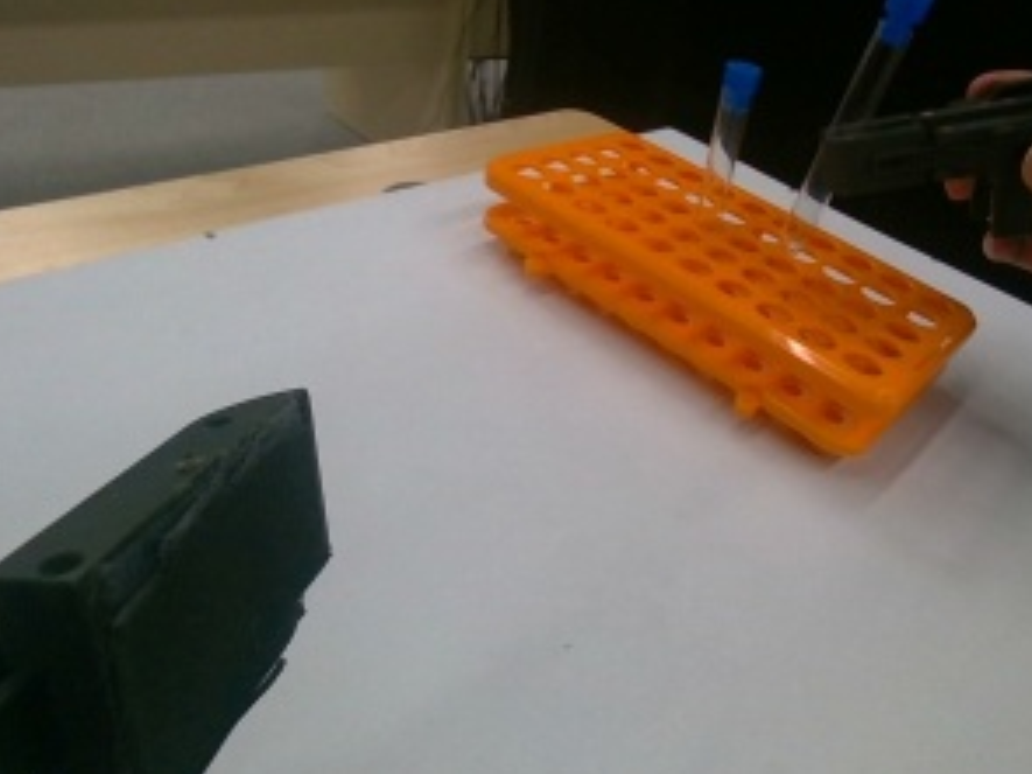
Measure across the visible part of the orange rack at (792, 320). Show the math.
Physical size ~ 24.1 cm
Edges: (487, 170), (919, 393)
Size in pixels = sqrt((919 - 487)**2 + (393 - 170)**2) = 486 px
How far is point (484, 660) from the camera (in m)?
0.23
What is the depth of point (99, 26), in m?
1.27
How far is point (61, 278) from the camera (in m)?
0.33
